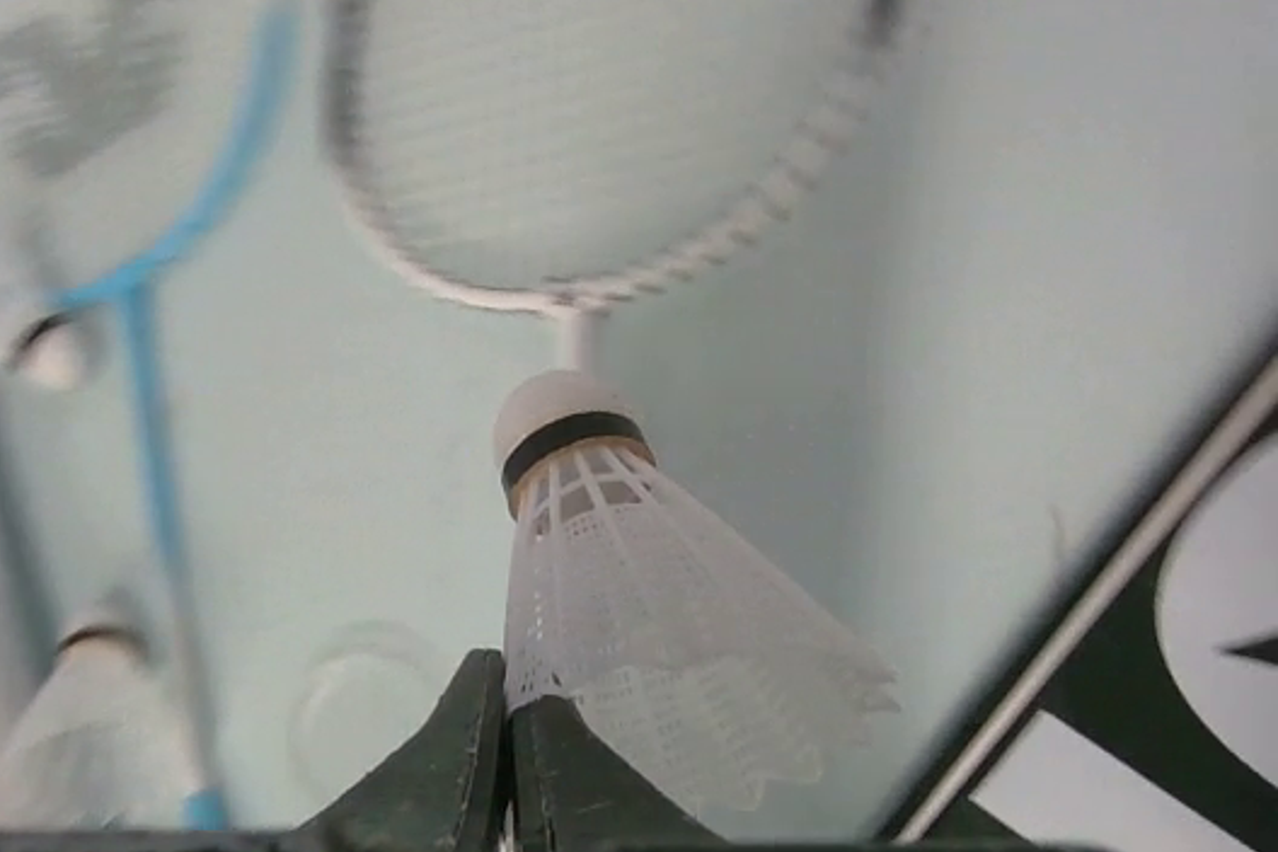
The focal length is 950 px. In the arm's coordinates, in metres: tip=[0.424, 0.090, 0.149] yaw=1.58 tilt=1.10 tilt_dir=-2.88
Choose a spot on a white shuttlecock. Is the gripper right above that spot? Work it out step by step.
White shuttlecock: pixel (640, 606)
Spot straight below the gripper: (724, 688)
Error right in the picture ~ 0.024 m (measured in the arm's xy plane; from this camera angle, the point appears left of the landing spot)
Error up in the picture ~ 0.009 m
Picture right, in the arm's axes = (cos(yaw), sin(yaw)) = (cos(1.58), sin(1.58)) = (-0.009, 1.000)
Picture up, in the arm's axes = (-sin(yaw), cos(yaw)) = (-1.000, -0.009)
Move = error right * picture right + error up * picture up = 0.024 * (-0.009, 1.000) + 0.009 * (-1.000, -0.009) = (-0.009, 0.024) m
Target = tip + move = (0.424, 0.090) + (-0.009, 0.024) = (0.415, 0.114) m
Length of the move = sqrt((-0.009)**2 + 0.024**2) = 0.026 m
Lined up (within 0.02 m)? 0.026 >= 0.02, so no
